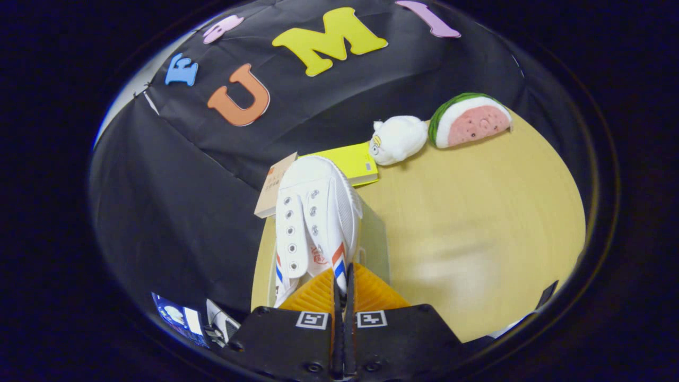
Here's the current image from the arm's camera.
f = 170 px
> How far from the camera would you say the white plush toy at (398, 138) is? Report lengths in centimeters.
43.3 cm
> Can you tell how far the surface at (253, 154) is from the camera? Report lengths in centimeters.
79.4 cm
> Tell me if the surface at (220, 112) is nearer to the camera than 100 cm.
yes
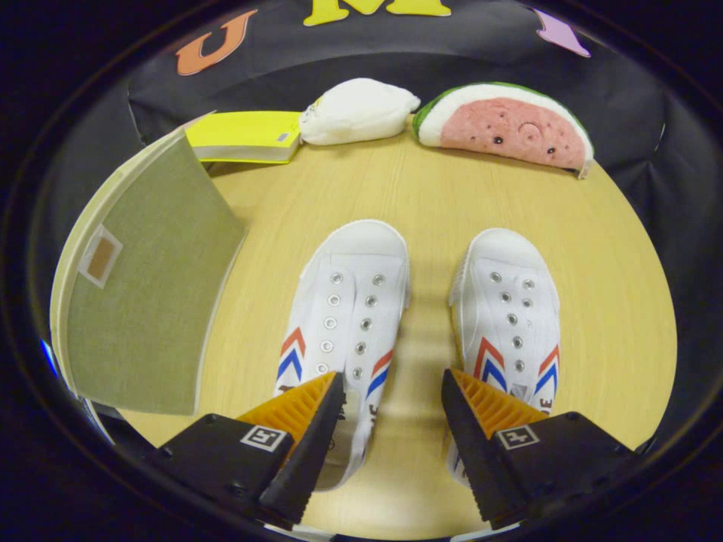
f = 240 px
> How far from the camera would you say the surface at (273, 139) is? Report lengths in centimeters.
32.7 cm
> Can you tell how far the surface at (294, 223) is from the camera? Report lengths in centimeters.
26.9 cm
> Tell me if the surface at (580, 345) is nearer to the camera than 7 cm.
no
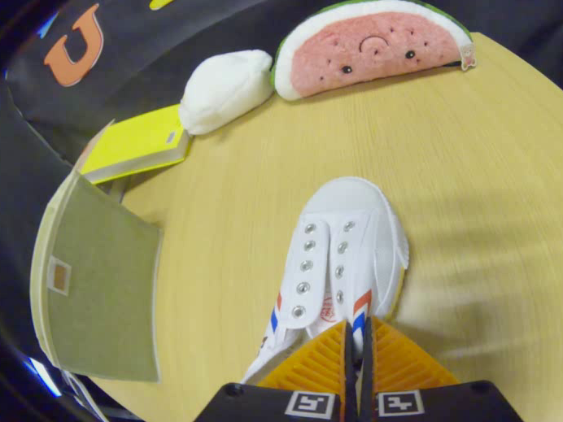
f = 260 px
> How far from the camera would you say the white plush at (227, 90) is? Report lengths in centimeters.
36.5 cm
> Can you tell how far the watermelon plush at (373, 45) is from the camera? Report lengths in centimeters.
25.6 cm
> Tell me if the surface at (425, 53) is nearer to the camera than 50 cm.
yes
